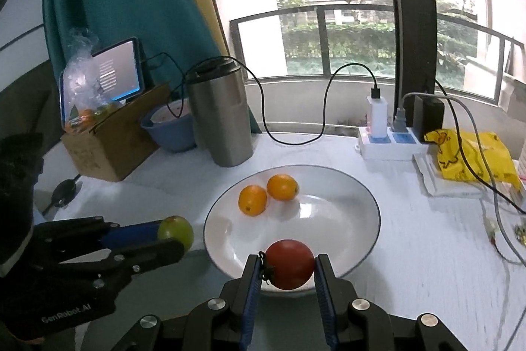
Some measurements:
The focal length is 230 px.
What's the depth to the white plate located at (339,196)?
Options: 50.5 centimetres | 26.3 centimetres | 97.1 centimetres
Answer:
26.3 centimetres
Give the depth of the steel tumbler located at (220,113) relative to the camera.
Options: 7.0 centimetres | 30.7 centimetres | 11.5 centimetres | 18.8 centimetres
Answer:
30.7 centimetres
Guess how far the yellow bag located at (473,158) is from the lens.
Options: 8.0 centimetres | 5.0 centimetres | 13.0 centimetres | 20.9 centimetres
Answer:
20.9 centimetres
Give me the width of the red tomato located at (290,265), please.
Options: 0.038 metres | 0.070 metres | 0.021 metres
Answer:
0.021 metres
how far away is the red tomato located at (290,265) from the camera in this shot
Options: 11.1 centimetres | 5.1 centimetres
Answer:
11.1 centimetres
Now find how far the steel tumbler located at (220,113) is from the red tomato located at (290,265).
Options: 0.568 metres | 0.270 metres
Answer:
0.270 metres
